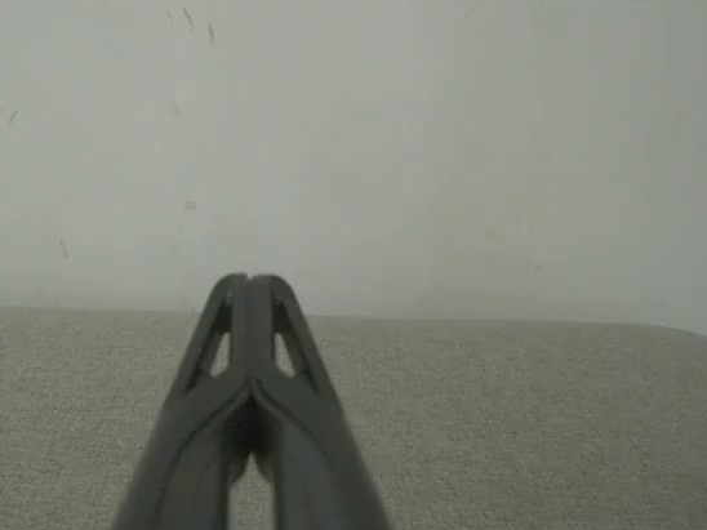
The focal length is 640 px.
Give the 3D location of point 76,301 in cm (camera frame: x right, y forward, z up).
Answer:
(-27.6, 61.0, -3.8)

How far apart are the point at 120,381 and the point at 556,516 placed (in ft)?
0.80

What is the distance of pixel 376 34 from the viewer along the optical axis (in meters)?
0.50

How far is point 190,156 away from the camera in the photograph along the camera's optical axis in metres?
0.54

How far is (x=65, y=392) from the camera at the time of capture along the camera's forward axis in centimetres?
36.3

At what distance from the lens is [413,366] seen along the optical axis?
43.0 centimetres

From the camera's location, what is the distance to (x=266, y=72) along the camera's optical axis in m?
0.51

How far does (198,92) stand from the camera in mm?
513

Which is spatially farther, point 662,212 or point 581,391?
point 662,212

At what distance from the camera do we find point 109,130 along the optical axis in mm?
524

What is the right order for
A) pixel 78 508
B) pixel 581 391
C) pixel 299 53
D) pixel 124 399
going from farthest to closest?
pixel 299 53, pixel 581 391, pixel 124 399, pixel 78 508

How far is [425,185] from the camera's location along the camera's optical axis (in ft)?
1.86

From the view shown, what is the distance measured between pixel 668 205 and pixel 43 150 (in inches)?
21.65

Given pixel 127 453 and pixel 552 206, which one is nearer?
pixel 127 453

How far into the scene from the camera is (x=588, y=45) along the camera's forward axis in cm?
51.4

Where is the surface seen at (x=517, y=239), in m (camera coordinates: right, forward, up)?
(0.145, 0.600, 0.024)

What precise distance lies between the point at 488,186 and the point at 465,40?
0.425ft

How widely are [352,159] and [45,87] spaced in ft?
0.89

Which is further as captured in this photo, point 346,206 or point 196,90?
point 346,206

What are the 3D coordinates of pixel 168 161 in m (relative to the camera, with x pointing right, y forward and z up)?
(-0.163, 0.543, 0.090)

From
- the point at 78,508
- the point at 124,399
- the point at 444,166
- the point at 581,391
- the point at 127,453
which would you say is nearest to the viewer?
the point at 78,508

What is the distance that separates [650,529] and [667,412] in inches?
4.21

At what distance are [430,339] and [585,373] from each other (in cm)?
9.9
